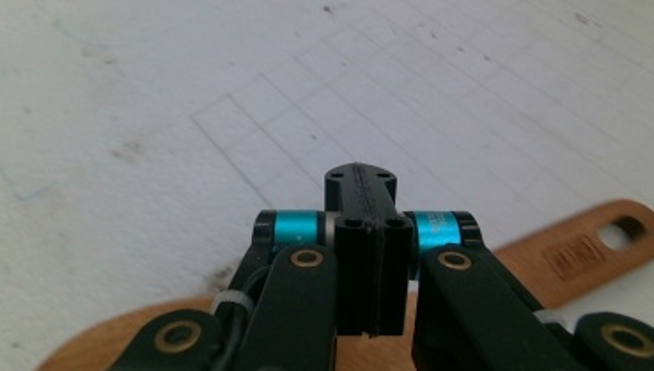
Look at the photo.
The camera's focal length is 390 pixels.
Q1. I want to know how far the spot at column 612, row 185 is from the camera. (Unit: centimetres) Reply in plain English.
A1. The spot at column 612, row 185 has a depth from the camera of 16.5 centimetres.

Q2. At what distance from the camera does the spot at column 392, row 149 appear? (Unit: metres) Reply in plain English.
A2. The distance from the camera to the spot at column 392, row 149 is 0.166 metres.

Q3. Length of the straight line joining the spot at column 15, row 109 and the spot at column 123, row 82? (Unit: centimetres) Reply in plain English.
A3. The Euclidean distance from the spot at column 15, row 109 to the spot at column 123, row 82 measures 4.6 centimetres.

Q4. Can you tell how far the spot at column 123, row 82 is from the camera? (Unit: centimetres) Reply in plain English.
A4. The depth of the spot at column 123, row 82 is 17.6 centimetres.

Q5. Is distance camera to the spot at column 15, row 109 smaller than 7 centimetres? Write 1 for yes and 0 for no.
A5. 0

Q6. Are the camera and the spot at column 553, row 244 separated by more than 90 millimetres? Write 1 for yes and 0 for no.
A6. 1

